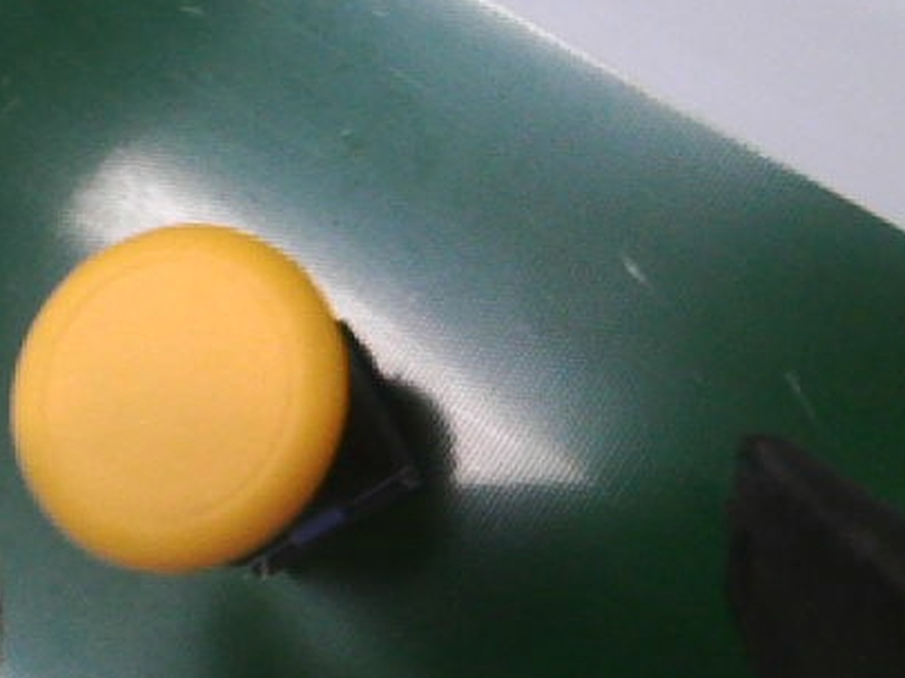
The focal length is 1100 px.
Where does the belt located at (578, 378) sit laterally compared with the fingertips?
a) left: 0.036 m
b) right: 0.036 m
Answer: b
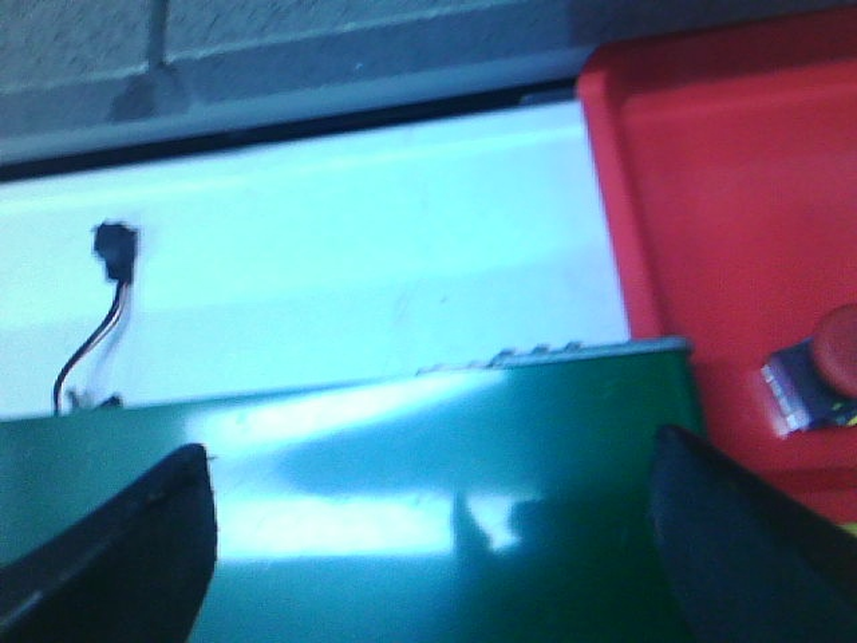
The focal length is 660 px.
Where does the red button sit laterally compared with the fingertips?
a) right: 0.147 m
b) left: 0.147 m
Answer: a
